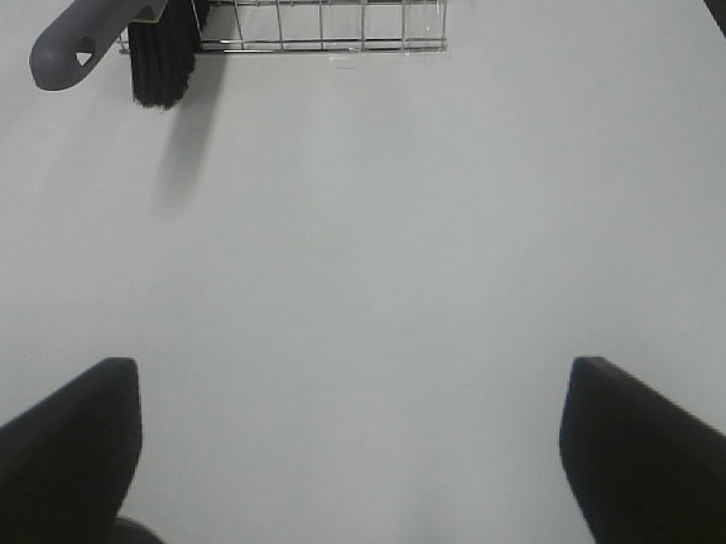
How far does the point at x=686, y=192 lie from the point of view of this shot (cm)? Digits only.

46.5

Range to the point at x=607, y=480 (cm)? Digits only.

10.6

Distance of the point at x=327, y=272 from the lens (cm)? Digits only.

42.6

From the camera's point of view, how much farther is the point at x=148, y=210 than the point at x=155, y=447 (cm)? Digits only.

10.3

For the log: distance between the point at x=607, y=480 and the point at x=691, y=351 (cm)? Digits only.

32.5

